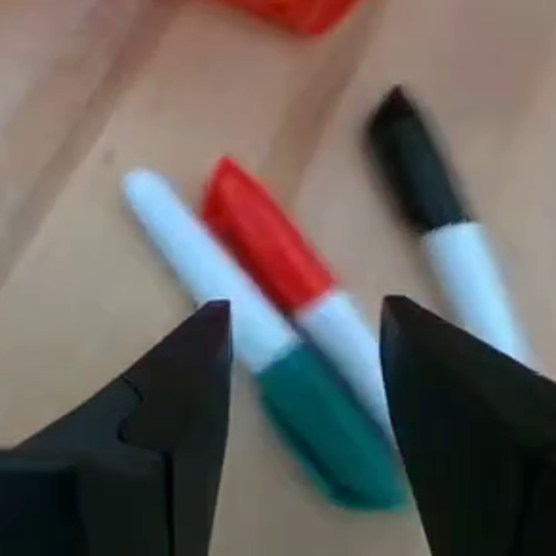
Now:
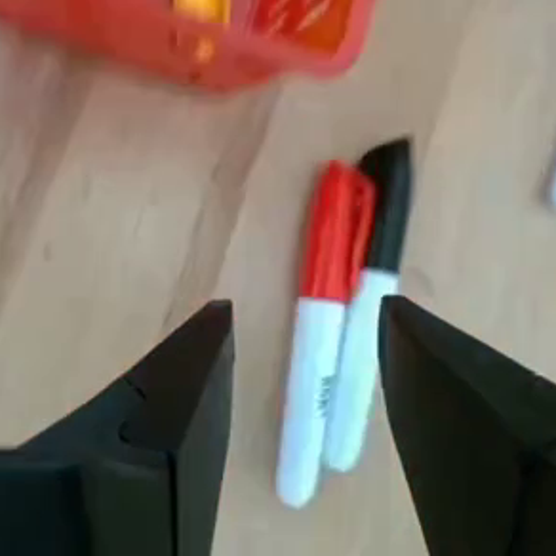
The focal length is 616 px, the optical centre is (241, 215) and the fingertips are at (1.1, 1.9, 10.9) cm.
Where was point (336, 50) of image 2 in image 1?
out of view
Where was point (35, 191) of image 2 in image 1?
[107, 98]
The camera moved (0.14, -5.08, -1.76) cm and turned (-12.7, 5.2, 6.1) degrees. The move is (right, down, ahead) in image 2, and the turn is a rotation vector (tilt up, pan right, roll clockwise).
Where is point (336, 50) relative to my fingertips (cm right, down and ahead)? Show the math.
Same point in image 1: out of view, so can't triangulate
Depth by eye ≈ 11.5 cm
Right of the camera = (x − centre x) × depth / focal length = (336 − 241) × 11.5 / 616 = 1.8 cm
Down from the camera = (y − centre y) × depth / focal length = (50 − 215) × 11.5 / 616 = -3.1 cm
From the fingertips = (right, down, depth) − fingertips = (1.8, -3.1, 11.5) − (1.1, 1.9, 10.9) = (0.7, -5.0, 0.6) cm
Would the fingertips close on that exact spot? no
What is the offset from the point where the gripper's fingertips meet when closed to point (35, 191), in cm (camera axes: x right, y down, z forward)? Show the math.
Same point in image 1: (107, 98)
Lens distortion: small
Corrected for the turn = (107, 98) rotated by (12.7, -5.2, -6.1) degrees = (15, -37)
Disparity in y = -37 − 191 = -228 px
Pixels from centre = -37 − 215 = -252 px
Depth = (focal length × move down − pixels from centre × move ahead) / disparity = (616 × (-5.08) − (-252) × (-1.76)) / (-228) = (-3129.28 − 443.52) / (-228) = -3572.8 / (-228) = 15.7 cm
Right of the camera = (x − centre x) × depth / focal length = (35 − 241) × 15.7 / 616 = -5.3 cm
Down from the camera = (y − centre y) × depth / focal length = (191 − 215) × 15.7 / 616 = -0.6 cm
From the fingertips = (right, down, depth) − fingertips = (-5.3, -0.6, 15.7) − (1.1, 1.9, 10.9) = (-6.4, -2.5, 4.8) cm
Would the fingertips close on that exact spot? no
